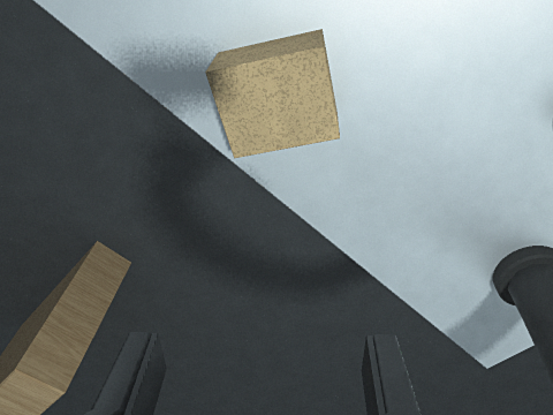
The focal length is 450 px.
> Does the box seen at (275, 93) appear closer to the camera than point (112, 220) in this picture? (yes/no)
Yes.
> Does point (406, 321) appear closer to the camera than point (43, 161) in this picture? (yes/no)
No.
> Does point (216, 287) appear closer to the camera than point (173, 69) in this picture? (yes/no)
No.
> Does point (67, 375) appear closer to the camera than point (126, 263) in this picture? (yes/no)
Yes.
> Roughly how far is the box seen at (275, 93) from point (216, 287) in the actual scene? Answer in a sentence.
They're about 1.14 m apart.
